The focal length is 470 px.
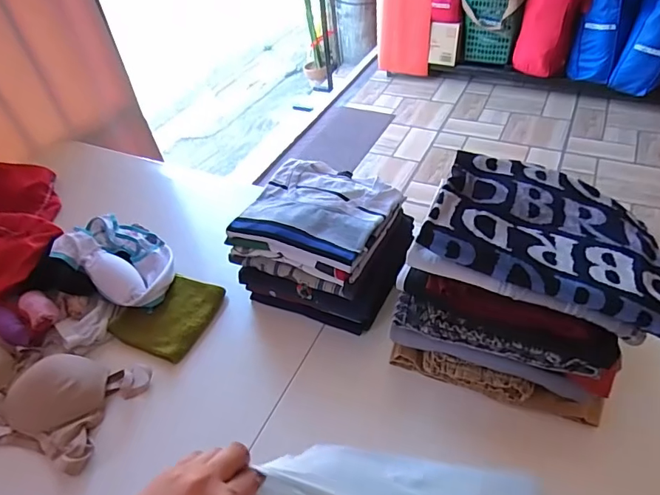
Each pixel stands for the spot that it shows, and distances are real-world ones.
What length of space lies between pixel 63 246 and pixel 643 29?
2597 mm

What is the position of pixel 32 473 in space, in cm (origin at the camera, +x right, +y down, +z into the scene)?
(-37.0, 28.2, 59.1)

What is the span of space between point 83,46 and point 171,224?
52.7 centimetres

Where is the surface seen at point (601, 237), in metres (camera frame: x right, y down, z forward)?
(0.322, -0.012, 0.558)

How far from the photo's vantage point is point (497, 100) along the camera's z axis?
2619 millimetres

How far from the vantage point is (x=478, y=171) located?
2.107ft

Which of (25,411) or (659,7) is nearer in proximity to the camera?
(25,411)

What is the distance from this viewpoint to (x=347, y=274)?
653 mm

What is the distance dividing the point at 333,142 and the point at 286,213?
197.2 cm

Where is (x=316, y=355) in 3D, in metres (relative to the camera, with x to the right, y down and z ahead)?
(-0.019, 0.161, 0.703)

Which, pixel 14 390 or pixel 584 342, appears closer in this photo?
pixel 584 342

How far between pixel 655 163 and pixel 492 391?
6.634 feet

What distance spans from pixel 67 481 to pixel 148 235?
0.424m

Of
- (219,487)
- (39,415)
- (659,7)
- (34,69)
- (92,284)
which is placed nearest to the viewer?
(219,487)

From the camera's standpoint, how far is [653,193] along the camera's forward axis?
78.15 inches

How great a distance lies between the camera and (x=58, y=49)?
1190 mm

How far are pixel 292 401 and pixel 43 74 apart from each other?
1055 mm

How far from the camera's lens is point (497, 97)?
8.677 feet

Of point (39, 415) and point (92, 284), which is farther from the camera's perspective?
point (92, 284)

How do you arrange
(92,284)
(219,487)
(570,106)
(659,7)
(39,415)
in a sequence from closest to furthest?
(219,487)
(39,415)
(92,284)
(659,7)
(570,106)

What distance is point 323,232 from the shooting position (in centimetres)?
66.8

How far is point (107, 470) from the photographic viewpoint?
1.997ft

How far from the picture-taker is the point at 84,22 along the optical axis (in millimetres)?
1231
